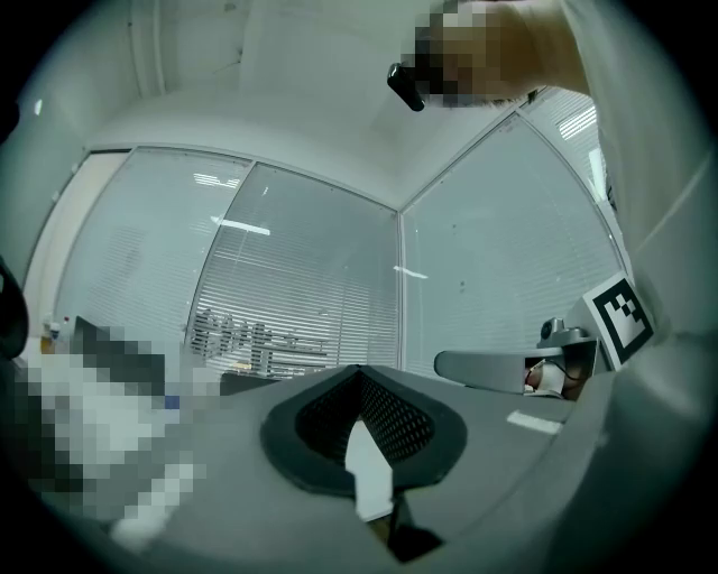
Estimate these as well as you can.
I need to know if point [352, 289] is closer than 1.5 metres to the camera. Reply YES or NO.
YES
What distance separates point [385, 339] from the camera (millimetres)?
1049 millimetres
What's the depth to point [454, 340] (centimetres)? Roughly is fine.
75 centimetres
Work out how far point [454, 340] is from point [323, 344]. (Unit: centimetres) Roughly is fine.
68 centimetres
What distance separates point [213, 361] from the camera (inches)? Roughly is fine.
24 inches
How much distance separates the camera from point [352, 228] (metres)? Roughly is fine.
1.15 metres
